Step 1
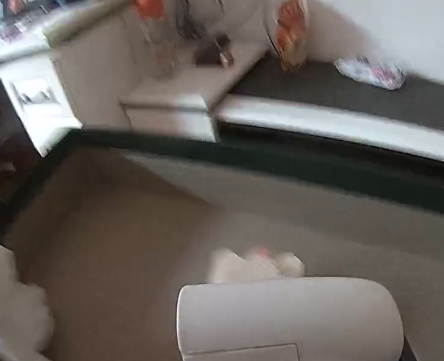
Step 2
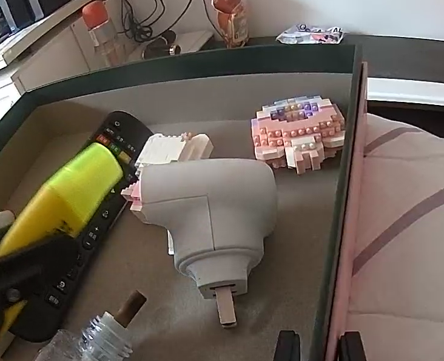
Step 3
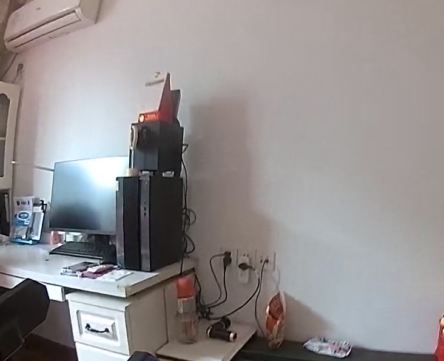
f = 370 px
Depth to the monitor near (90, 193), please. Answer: 1.782 m
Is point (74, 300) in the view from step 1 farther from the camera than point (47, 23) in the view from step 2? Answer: No
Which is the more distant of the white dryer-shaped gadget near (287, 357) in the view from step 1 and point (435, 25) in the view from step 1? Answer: Point (435, 25) in the view from step 1
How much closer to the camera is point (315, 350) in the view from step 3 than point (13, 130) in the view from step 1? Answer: 0.576 m
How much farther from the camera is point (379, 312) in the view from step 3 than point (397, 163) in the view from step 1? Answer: 0.608 m
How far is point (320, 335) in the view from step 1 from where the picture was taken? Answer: 0.078 m
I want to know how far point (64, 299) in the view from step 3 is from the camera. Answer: 1.338 m
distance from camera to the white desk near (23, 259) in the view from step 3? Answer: 1.655 m
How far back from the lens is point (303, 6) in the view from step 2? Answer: 1.056 m
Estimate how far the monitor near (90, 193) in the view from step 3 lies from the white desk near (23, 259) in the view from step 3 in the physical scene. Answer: 0.477 m
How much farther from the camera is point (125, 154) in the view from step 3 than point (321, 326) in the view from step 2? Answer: 1.821 m
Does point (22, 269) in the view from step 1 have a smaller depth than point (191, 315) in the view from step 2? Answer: No
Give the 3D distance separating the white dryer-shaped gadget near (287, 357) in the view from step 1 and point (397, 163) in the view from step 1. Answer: 0.799 m
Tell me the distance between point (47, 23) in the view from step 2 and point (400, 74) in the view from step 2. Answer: 0.958 m
